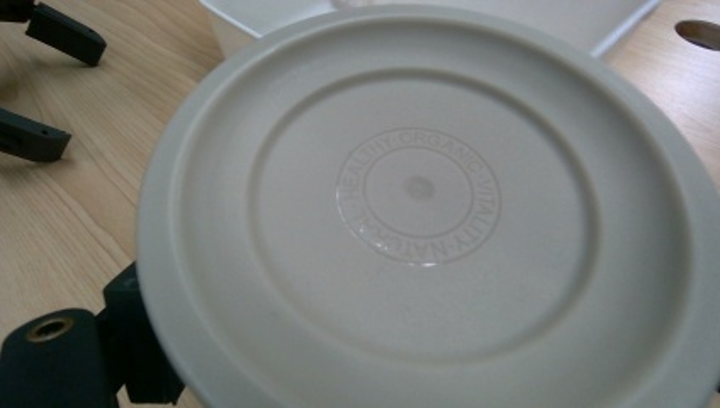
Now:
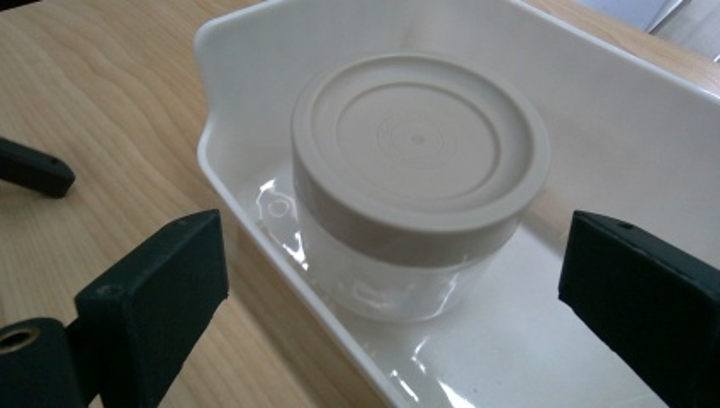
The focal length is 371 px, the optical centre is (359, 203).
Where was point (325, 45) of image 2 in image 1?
out of view
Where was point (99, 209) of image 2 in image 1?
[125, 72]
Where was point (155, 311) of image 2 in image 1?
on the gripper
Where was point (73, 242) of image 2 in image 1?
[110, 89]
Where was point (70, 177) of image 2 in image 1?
[102, 43]
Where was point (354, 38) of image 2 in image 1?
out of view
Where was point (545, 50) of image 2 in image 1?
out of view
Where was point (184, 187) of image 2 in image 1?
[186, 56]
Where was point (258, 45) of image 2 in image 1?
out of view
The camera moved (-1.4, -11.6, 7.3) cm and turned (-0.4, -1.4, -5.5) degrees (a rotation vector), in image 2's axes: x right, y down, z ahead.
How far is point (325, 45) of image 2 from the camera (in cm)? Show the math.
In image 1: out of view, so can't triangulate
Estimated depth ~ 18.0 cm
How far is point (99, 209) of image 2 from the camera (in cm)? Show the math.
In image 1: (125, 72)
Lens distortion: small
Without the rotation = (125, 72) rotated by (0.4, 1.4, 5.5) degrees = (150, 50)
Parallax in y = 50 - 209 = -159 px
Pixels from centre = 50 - 203 = -153 px
Depth = (focal length * move down - pixels from centre * move ahead) / parallax = (371 * (-11.6) - (-153) * 7.3) / (-159) = (-4303.6 - (-1116.9)) / (-159) = -3186.7 / (-159) = 20.0 cm
